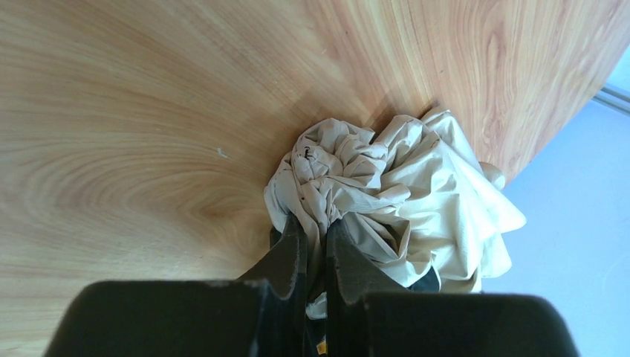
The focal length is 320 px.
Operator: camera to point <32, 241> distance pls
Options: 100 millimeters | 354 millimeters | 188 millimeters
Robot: 100 millimeters
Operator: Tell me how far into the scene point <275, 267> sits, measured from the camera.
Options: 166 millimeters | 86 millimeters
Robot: 86 millimeters
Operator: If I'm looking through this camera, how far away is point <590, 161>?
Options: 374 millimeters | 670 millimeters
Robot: 670 millimeters
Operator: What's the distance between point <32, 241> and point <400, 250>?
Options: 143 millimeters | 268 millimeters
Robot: 143 millimeters
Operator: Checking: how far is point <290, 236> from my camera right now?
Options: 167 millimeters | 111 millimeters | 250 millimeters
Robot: 111 millimeters
